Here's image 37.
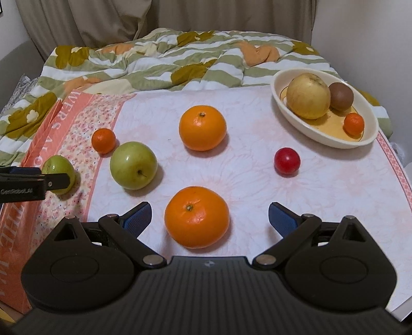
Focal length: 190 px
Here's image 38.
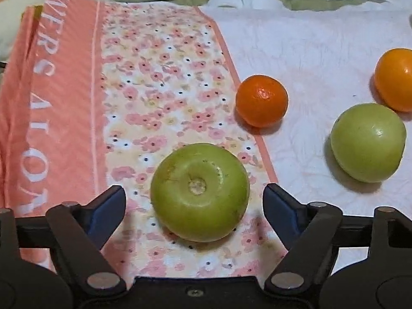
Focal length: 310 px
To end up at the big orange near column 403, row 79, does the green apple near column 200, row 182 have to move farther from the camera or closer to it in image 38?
farther

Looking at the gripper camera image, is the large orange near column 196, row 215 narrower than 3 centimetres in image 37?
no

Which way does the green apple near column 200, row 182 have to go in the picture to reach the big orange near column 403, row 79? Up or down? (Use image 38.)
up

